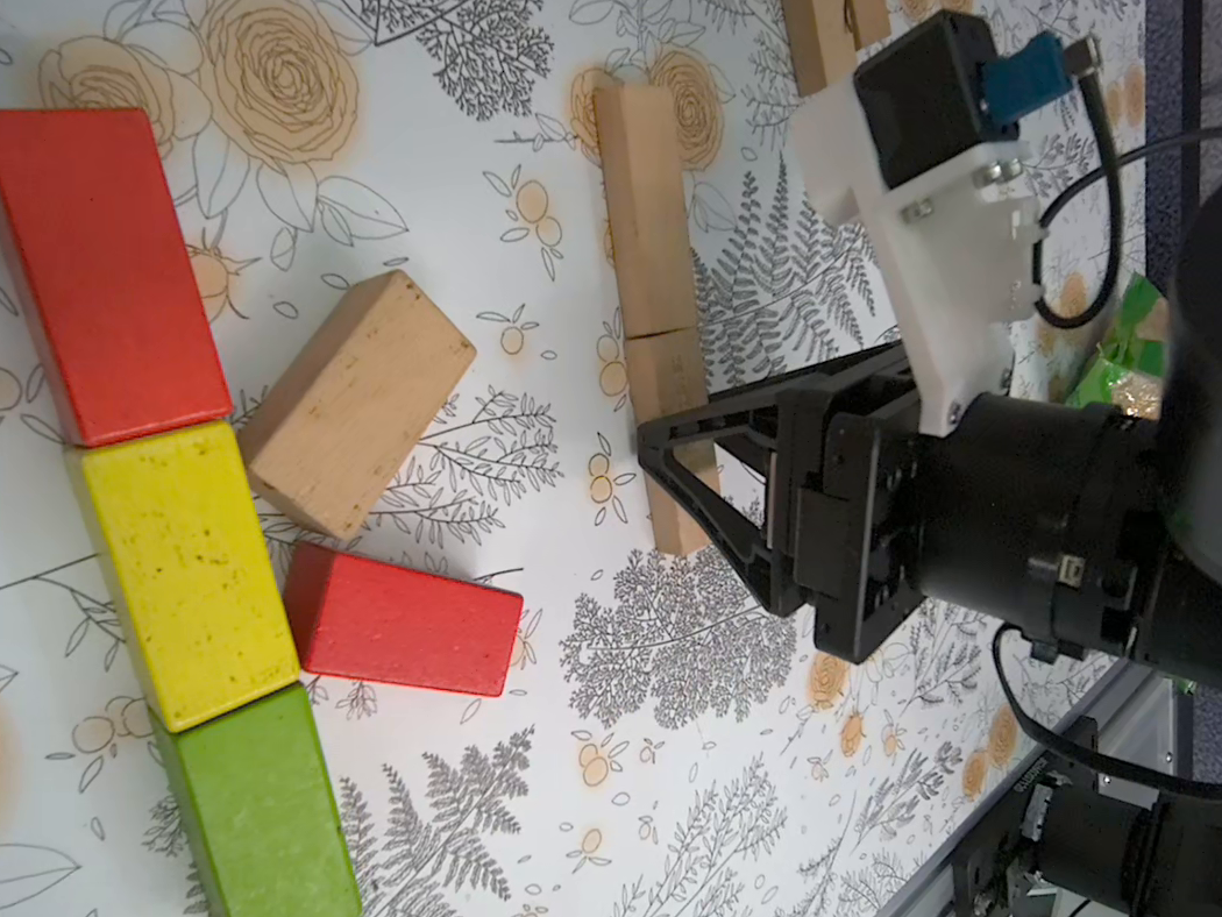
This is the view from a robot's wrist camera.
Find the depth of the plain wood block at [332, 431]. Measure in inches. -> It's about 7.3 in away.
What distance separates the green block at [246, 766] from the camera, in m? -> It's roughly 0.179 m from the lens.
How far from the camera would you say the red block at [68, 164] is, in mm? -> 150 mm or so.
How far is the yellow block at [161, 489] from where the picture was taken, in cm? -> 16.4 cm or so.
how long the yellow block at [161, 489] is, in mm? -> 59 mm or so.
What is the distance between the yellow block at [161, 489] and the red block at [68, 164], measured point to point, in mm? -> Looks like 61 mm.
